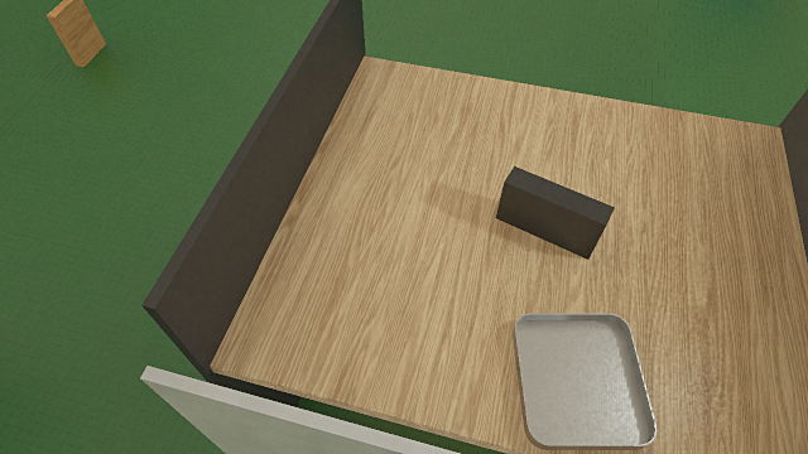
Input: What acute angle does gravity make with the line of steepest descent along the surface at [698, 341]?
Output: 90°
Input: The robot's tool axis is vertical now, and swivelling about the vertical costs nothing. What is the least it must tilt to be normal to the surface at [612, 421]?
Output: 0°
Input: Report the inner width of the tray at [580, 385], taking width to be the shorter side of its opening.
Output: 20.1 centimetres
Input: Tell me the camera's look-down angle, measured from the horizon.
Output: 54°
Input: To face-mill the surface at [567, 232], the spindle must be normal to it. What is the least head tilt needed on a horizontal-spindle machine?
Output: 0°
